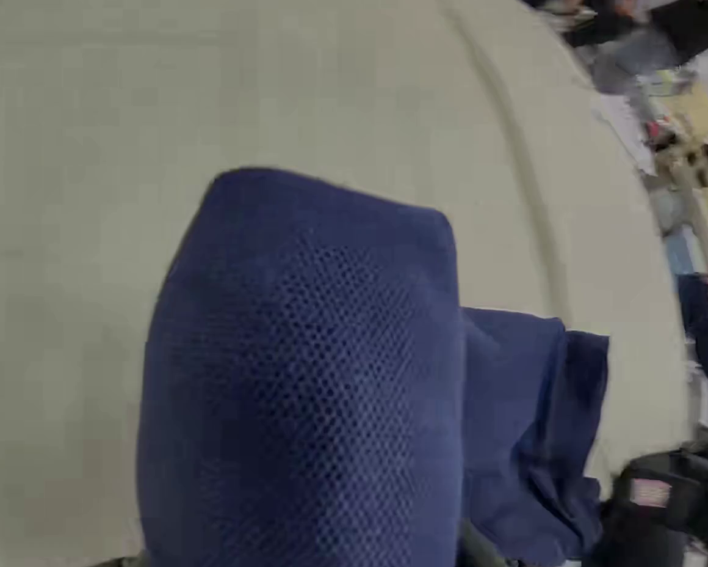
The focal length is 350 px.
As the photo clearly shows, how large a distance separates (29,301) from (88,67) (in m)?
0.183

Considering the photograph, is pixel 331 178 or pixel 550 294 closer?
pixel 331 178

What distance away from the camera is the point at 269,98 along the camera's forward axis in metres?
0.232

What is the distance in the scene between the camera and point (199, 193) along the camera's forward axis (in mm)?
191

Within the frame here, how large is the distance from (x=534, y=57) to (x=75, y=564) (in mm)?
899

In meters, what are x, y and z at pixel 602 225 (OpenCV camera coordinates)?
(0.360, -0.092, 0.423)

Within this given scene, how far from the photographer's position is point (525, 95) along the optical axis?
0.429m

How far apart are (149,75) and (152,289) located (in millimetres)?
167

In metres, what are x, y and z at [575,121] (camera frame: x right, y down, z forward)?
(0.400, -0.298, 0.508)

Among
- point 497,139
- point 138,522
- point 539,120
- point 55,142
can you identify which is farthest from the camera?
point 539,120

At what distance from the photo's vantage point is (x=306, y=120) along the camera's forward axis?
0.785ft

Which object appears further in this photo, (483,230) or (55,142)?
(483,230)

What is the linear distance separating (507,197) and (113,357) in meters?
0.346

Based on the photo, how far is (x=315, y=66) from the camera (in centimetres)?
26.1

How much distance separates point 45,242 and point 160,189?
77 mm

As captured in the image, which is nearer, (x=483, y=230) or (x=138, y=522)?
(x=138, y=522)

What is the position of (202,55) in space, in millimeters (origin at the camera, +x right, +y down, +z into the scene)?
(-112, -183, 219)

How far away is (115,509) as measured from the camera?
125 millimetres

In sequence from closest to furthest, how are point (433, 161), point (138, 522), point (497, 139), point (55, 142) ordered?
point (138, 522), point (55, 142), point (433, 161), point (497, 139)

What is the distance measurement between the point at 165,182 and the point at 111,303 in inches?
3.11

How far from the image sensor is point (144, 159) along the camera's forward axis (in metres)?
0.182

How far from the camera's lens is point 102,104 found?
0.177 m

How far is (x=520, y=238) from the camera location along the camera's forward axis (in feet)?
1.014
